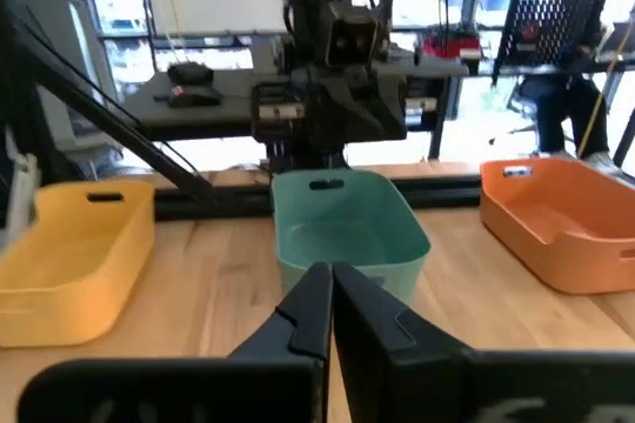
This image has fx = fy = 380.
The end effector reaches the yellow bin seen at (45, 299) with its fingertips after moving 217 mm to the left, 120 mm down and 168 mm forward.
